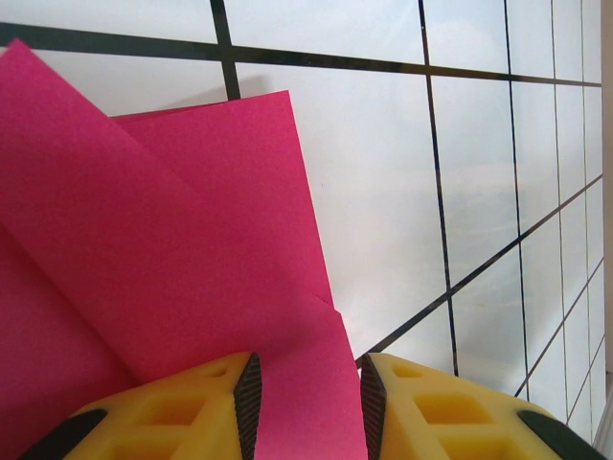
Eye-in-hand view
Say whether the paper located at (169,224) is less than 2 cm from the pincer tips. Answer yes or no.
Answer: no
